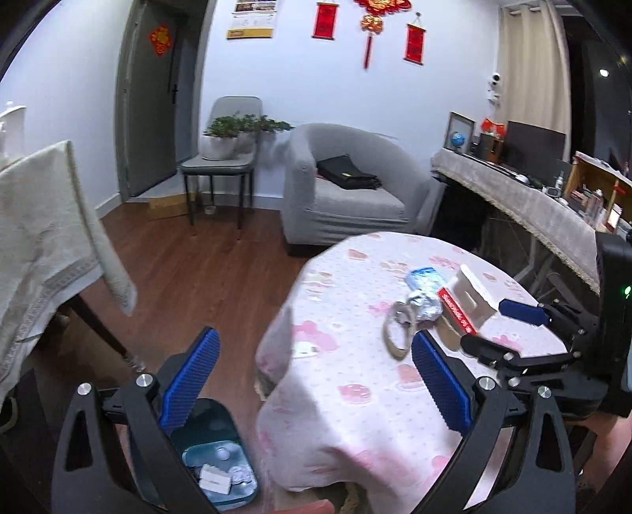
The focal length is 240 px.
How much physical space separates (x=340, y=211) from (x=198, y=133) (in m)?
1.205

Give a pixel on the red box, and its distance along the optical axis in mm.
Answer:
[456, 316], 246 mm

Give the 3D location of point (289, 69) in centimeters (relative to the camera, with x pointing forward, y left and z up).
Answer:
(120.1, 15.9, 124.2)

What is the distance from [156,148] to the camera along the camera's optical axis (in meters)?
1.920

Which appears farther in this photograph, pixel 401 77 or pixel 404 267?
pixel 401 77

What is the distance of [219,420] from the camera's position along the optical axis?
1.402 ft

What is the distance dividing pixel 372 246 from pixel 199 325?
2.390 feet

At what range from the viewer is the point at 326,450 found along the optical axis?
160mm

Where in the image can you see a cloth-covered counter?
[525, 197]

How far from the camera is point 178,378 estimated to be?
0.239 ft

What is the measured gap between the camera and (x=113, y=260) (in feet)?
1.314

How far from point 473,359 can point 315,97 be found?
162.1cm

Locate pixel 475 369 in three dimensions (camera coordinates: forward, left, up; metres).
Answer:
(0.217, -0.188, -0.124)

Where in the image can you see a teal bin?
(232, 426)

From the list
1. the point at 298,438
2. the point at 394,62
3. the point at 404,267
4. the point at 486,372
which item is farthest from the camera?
the point at 394,62

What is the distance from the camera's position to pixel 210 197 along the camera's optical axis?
5.238ft

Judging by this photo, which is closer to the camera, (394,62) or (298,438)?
(298,438)

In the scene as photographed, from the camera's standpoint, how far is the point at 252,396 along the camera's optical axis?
0.642m

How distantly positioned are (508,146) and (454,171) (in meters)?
0.590

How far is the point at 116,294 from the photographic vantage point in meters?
0.425
